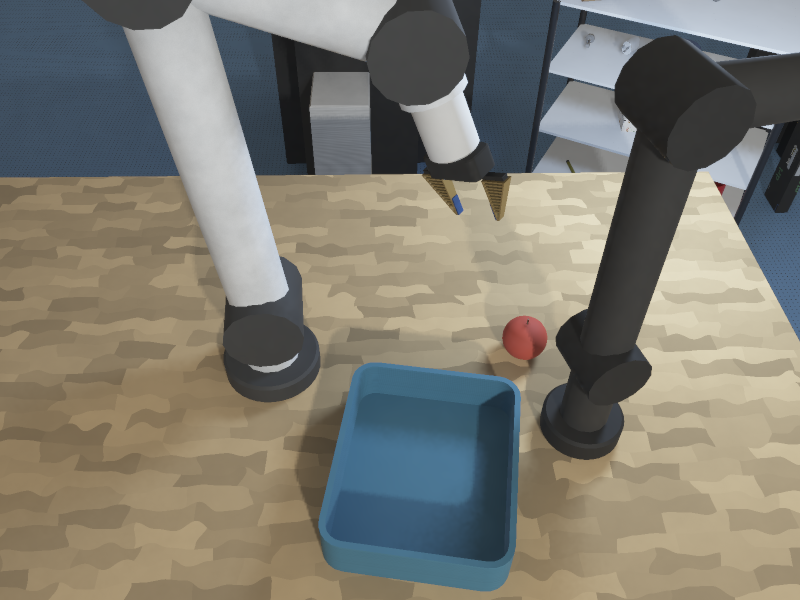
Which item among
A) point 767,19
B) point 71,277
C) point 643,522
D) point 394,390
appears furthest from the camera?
point 767,19

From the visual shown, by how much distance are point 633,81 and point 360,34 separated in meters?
0.266

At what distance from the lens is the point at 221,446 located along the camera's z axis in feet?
3.220

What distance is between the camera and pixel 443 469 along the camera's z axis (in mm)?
957

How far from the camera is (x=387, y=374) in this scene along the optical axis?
100.9cm

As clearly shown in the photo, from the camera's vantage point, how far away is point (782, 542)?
35.23 inches

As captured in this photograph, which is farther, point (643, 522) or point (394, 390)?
point (394, 390)

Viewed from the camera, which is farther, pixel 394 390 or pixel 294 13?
pixel 394 390

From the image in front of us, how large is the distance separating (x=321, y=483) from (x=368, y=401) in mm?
140

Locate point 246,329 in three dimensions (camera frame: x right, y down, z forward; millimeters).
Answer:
(-196, 38, 933)

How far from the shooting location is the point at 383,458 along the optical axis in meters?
0.968

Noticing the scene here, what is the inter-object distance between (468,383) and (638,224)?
0.368 m

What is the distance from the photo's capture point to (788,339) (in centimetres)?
112.5

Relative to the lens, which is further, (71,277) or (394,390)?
(71,277)

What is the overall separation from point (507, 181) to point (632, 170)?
18.0 cm

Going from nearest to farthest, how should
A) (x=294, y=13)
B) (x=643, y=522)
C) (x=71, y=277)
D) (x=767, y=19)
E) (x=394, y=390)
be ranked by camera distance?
(x=294, y=13) < (x=643, y=522) < (x=394, y=390) < (x=71, y=277) < (x=767, y=19)

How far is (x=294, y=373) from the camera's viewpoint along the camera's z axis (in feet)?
3.362

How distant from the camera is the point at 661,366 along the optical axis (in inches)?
42.73

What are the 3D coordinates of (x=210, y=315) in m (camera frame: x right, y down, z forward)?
(-0.297, 0.024, 1.147)

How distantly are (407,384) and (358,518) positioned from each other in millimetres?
199

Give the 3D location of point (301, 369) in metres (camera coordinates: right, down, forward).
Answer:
(-0.139, 0.098, 1.030)

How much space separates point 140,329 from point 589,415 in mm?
677

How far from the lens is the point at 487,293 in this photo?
3.895 feet
